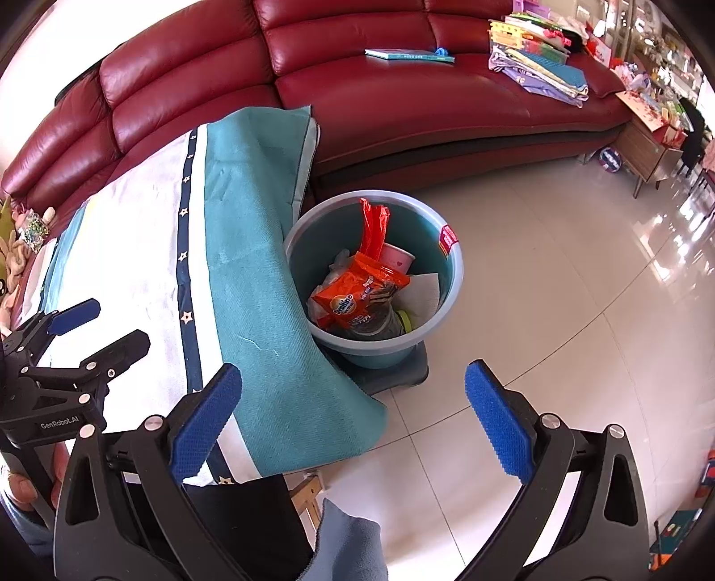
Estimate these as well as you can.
**Using depth, how far is the bin at (452,286) from the surface at (192,216)? Tell me briefly.**
Approximately 0.357 metres.

**Quick one: depth of the surface at (439,443)? Tell me briefly.**
Estimated at 0.591 metres.

**Is the surface at (330,101) farther from the camera than the bin at (452,286)? (Y/N)**
Y.

**i need the depth for the surface at (192,216)
Tell me briefly.**
About 0.333 metres from the camera.

**What's the depth of the surface at (281,420) in this frame? Answer in a sentence.**
The surface at (281,420) sits about 0.214 metres away.

**Tell me how far it is between the surface at (330,101) and the surface at (503,478). Answer in a sentence.**
It's about 1.058 metres.

